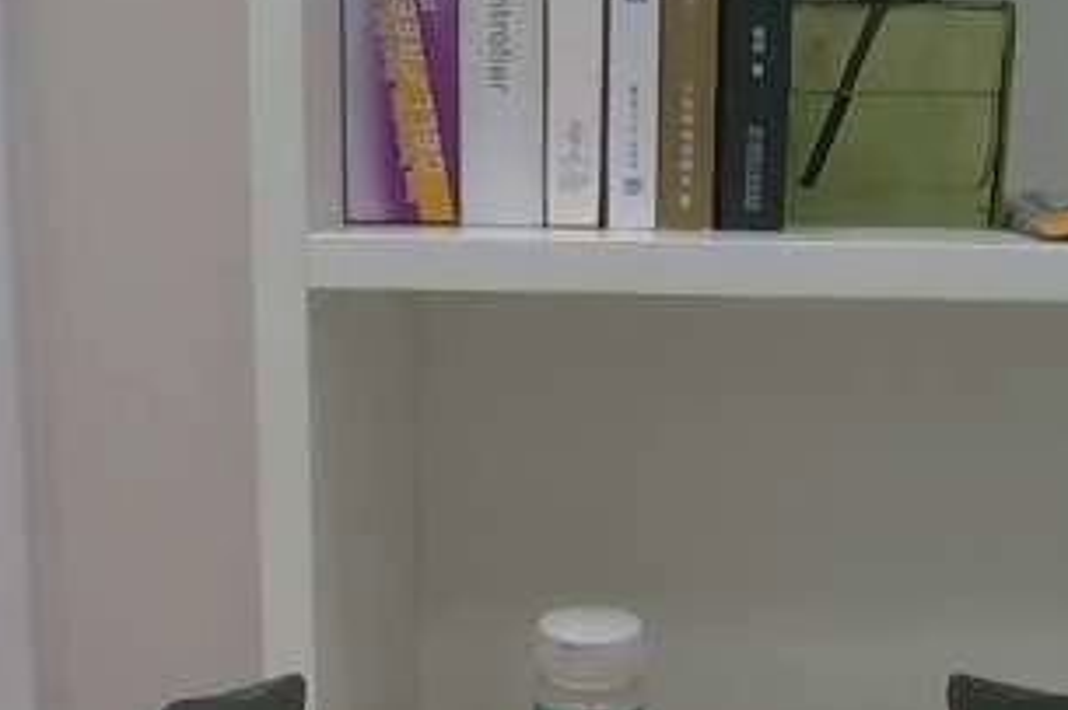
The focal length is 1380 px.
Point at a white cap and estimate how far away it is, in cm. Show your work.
Location: (590, 645)
Edge pixels: (537, 648), (646, 648)
Apparent span = 646 - 537 = 109 px
Real span: about 3.9 cm
Distance = focal length * real span / apparent span = 1380 * 3.9 / 109 = 49.4 cm
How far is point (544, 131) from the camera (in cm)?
49.6
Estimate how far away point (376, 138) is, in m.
0.503
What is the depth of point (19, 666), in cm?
73.4
